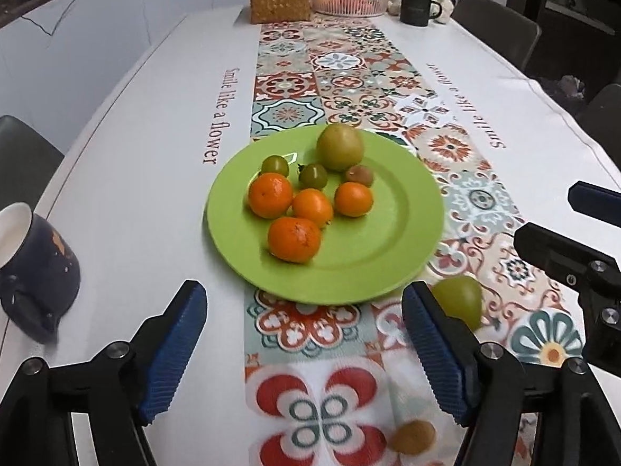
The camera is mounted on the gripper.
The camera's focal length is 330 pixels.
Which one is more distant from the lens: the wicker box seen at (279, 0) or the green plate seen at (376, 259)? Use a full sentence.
Comparing the green plate seen at (376, 259) and the wicker box seen at (279, 0), the more distant object is the wicker box.
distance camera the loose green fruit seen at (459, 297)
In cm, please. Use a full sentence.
In camera coordinates, the loose green fruit seen at (459, 297) has a depth of 19.3 cm.
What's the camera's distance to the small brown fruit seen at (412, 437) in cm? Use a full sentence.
The camera's distance to the small brown fruit seen at (412, 437) comes out to 15.2 cm.
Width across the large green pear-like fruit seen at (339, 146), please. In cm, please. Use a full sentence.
Edge to edge, the large green pear-like fruit seen at (339, 146) spans 4.8 cm.
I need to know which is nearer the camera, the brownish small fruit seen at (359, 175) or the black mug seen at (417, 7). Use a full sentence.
Looking at the brownish small fruit seen at (359, 175) and the black mug seen at (417, 7), what sits nearer the lens is the brownish small fruit.
